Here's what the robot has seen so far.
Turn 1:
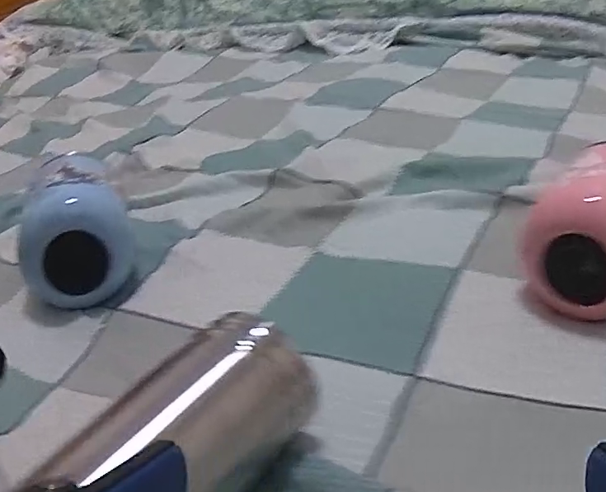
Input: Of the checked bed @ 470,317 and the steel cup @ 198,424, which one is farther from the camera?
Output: the checked bed
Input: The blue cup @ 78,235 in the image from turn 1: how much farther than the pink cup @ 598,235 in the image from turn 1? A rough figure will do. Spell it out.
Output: seven centimetres
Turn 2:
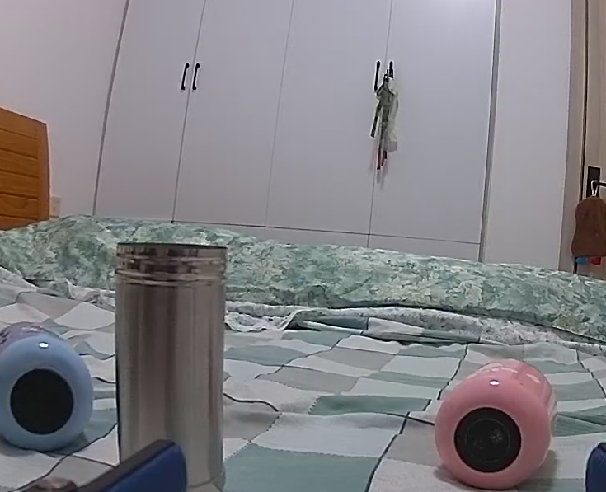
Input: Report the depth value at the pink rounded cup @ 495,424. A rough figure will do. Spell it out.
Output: thirty-eight centimetres
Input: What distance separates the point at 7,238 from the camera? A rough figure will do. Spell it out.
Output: one hundred forty-seven centimetres
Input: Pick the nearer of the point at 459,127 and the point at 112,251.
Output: the point at 112,251
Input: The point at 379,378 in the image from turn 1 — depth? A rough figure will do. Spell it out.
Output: thirty centimetres
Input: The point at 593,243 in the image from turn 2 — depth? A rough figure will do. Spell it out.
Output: two hundred ten centimetres
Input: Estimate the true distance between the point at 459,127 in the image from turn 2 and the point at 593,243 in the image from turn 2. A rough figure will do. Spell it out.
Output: sixty-nine centimetres
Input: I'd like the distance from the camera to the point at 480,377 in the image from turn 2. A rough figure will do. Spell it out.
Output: forty-one centimetres
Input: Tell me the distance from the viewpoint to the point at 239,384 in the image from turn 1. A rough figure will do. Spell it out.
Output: twenty-four centimetres
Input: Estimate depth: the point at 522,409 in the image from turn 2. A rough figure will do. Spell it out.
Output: thirty-seven centimetres
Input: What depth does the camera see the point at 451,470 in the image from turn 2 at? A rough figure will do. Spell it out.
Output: thirty-nine centimetres
